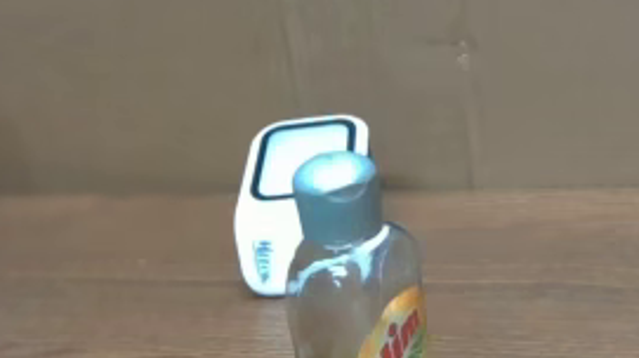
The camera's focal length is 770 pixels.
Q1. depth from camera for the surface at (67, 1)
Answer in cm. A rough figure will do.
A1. About 74 cm.

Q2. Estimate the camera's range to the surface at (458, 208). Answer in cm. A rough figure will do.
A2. About 61 cm.

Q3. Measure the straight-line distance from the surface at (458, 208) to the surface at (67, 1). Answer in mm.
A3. About 413 mm.

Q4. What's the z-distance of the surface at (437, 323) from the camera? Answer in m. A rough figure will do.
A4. About 0.46 m.

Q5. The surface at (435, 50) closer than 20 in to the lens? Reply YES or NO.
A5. NO.

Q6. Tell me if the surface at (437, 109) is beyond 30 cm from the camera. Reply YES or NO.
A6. YES.

